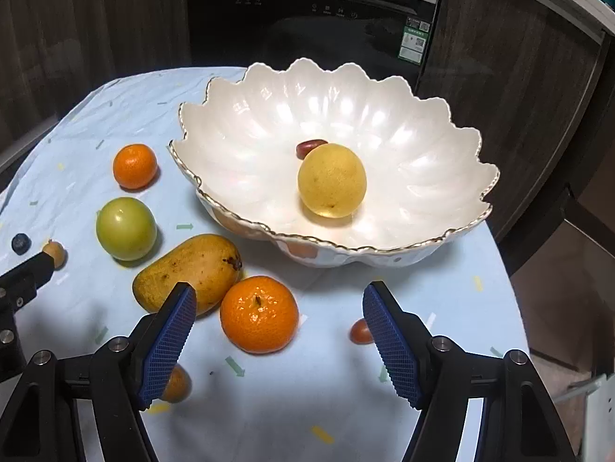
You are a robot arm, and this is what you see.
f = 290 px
The yellow fruit width?
2.0 inches

Could you check which is nearer to the camera, the white scalloped bowl or the green apple?
The white scalloped bowl

How far apart, point to point, are the built-in oven @ x=313, y=22 and the white scalloped bowl @ x=438, y=241?
20.7 inches

What's the range from the camera to the mango?
6.6 inches

How far off is the round table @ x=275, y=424 from whoever took this picture?
5.2 inches

